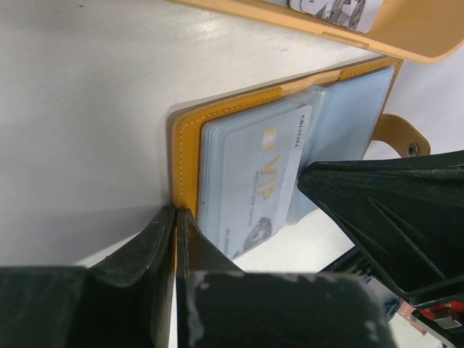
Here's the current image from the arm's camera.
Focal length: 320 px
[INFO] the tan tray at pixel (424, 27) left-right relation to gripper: right
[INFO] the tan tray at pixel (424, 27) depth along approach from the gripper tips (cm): 6.0
